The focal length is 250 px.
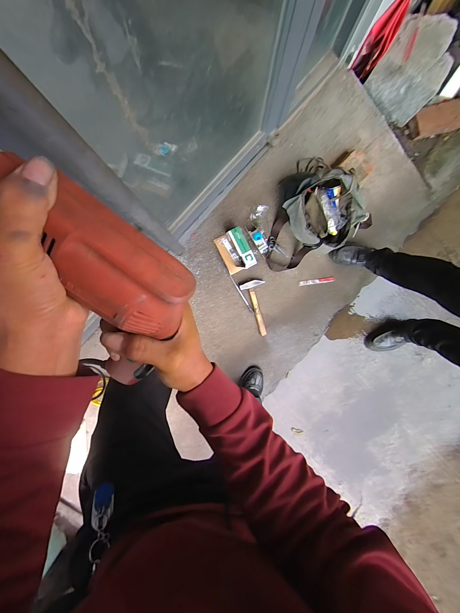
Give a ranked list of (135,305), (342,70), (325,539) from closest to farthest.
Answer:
1. (135,305)
2. (325,539)
3. (342,70)

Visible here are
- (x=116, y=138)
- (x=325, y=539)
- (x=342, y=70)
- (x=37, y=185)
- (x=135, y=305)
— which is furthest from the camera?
(x=116, y=138)

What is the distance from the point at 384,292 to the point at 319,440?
698mm

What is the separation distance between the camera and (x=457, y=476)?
961mm

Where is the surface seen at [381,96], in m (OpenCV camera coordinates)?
(0.509, -0.706, 0.856)

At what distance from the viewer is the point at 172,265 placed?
205 mm

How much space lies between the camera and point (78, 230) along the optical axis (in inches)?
6.69

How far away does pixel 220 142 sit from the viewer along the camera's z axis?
2.311 feet

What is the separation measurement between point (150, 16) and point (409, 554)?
2.229 metres

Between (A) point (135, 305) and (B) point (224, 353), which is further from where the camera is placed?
(B) point (224, 353)

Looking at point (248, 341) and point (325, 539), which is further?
point (248, 341)

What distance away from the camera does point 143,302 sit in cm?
19.5

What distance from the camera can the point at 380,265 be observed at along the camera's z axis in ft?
3.016

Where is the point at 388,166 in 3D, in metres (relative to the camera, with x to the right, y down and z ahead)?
(0.560, -0.497, 0.899)

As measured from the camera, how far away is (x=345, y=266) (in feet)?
3.381

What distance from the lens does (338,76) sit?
2.769ft

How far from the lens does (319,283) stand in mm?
1078

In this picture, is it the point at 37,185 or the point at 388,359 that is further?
the point at 388,359

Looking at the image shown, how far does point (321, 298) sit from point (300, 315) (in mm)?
118

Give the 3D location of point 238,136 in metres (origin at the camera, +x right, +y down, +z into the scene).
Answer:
(0.027, -0.515, 0.772)

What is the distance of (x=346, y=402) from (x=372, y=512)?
1.436 ft

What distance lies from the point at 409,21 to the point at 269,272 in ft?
2.723

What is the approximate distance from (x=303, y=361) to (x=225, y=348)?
1.232ft
